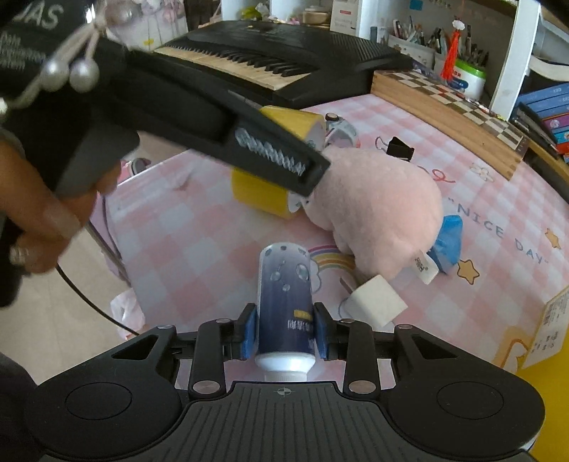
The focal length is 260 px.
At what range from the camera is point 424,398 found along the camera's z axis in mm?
48

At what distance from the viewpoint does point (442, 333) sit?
0.16 m

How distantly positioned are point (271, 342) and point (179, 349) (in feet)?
0.14

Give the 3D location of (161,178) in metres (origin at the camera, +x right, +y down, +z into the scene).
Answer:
(-0.131, -0.070, 0.251)

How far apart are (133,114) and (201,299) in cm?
13.2

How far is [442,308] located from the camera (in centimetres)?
17.0

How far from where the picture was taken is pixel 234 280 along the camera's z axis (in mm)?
184

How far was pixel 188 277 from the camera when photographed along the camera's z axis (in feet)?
0.60

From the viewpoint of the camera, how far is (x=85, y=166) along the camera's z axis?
7.5cm

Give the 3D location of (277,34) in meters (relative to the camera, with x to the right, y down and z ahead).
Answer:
(-0.022, -0.577, 0.558)

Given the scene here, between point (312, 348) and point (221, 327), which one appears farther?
point (312, 348)

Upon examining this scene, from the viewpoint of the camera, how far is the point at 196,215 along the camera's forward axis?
0.723ft

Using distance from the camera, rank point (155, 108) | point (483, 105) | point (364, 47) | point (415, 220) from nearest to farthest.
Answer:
point (155, 108)
point (415, 220)
point (483, 105)
point (364, 47)

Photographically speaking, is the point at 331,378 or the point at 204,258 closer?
the point at 331,378

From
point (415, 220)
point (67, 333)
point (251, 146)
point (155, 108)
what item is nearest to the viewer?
point (155, 108)

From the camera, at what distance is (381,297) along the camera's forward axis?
14.9 centimetres

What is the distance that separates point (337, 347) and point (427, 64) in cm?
75.1

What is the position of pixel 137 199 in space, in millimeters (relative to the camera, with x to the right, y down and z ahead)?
(-149, -47, 234)

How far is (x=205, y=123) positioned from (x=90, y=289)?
48.12 inches

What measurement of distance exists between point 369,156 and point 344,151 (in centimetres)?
1.9

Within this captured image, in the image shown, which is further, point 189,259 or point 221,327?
point 189,259

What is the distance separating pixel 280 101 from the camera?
36.7 cm

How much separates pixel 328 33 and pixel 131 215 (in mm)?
661
